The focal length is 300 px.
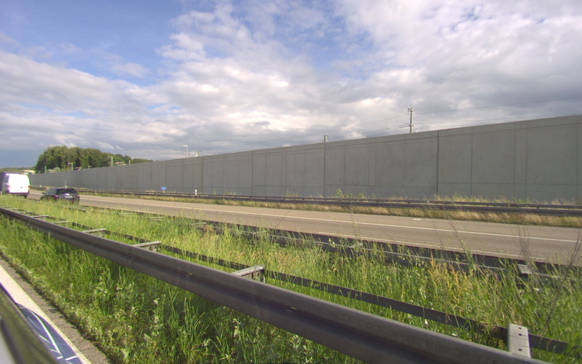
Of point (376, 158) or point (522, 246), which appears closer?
point (522, 246)

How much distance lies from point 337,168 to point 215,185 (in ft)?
60.6

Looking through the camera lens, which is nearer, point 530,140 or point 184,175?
point 530,140

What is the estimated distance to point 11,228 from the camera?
8.12 metres

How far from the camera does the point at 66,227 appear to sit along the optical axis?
5.69m

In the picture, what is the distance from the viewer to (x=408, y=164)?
23.8 meters

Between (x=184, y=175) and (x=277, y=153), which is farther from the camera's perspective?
(x=184, y=175)

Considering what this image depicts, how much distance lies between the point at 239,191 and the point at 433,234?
92.8 ft

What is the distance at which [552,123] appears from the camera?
721 inches

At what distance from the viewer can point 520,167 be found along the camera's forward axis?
19.3m

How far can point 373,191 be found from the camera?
25.6 m

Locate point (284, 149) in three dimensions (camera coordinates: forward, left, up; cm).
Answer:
(3206, 20, 320)

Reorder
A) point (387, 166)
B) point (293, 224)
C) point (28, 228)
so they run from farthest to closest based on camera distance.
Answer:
point (387, 166)
point (293, 224)
point (28, 228)

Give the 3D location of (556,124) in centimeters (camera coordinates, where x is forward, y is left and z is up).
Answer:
(1822, -1624, 328)

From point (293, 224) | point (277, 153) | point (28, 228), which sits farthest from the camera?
point (277, 153)

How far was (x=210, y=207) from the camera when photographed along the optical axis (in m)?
26.1

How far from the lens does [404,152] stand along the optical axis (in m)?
24.0

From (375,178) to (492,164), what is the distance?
27.0 feet

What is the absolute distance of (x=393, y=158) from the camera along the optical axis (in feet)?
80.6

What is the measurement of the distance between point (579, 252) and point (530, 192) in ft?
46.9

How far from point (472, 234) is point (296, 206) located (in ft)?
46.1

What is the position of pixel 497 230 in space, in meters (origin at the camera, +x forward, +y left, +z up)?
(11.43, -7.97, -1.83)

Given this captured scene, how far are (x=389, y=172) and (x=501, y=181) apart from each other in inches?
294
